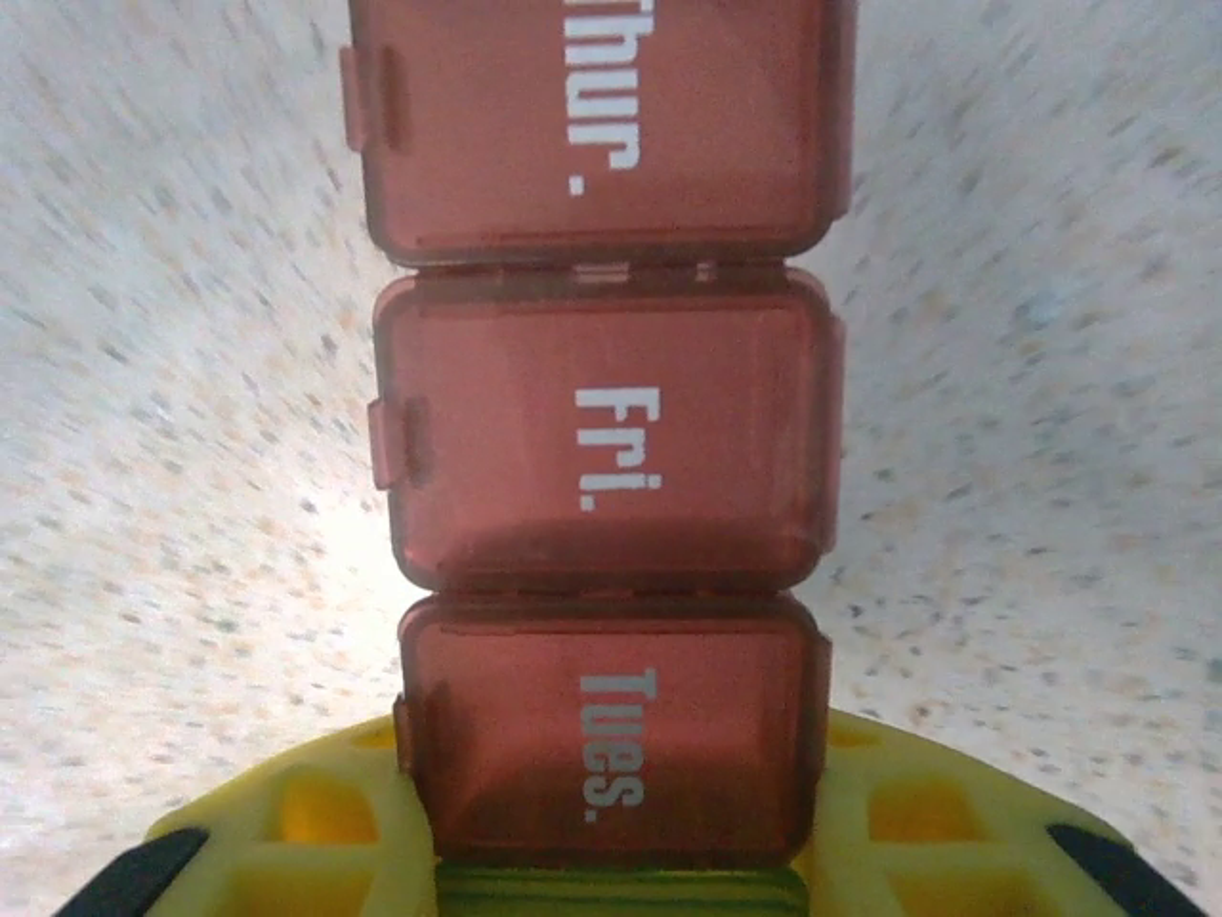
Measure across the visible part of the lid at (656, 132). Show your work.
Real size ≈ 4.0 cm
Edge pixels: (348, 132), (850, 132)
Apparent size = 850 - 348 = 502 px
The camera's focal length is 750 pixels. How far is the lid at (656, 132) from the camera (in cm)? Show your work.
Depth = focal length · real size / apparent size = 750 · 4.0 / 502 = 6.0 cm
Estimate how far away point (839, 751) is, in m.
0.076
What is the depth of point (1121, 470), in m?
0.134
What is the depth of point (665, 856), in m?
0.070
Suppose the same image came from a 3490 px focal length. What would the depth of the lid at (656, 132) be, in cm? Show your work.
Depth = focal length · real size / apparent size = 3490 · 4.0 / 502 = 27.8 cm
